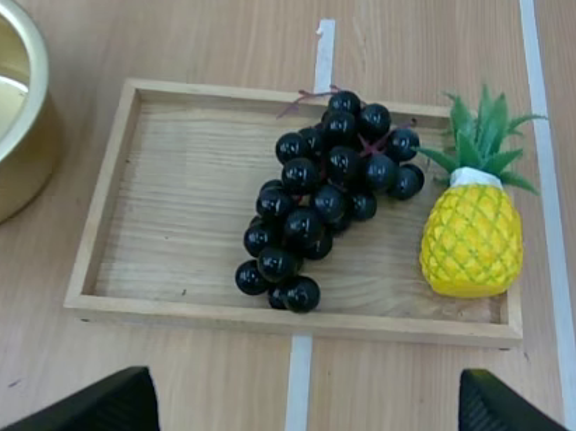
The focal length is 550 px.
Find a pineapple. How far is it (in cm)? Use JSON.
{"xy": [472, 251], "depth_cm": 28.8}
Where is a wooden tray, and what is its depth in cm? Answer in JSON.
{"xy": [189, 157], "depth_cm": 35.8}
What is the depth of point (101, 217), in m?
0.321
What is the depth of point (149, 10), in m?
0.413
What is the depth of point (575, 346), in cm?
34.0
